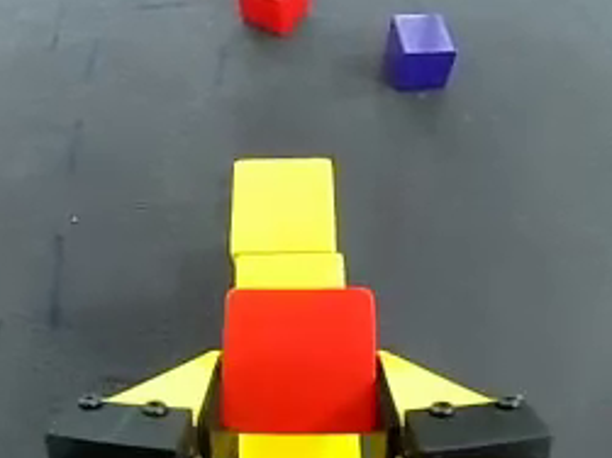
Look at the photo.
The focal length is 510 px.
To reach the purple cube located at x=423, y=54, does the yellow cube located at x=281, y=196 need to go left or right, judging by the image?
right

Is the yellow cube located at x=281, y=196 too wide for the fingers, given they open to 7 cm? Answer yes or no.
no

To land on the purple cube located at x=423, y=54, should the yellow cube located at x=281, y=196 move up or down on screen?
up

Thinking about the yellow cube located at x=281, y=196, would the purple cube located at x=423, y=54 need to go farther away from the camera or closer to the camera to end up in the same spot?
closer

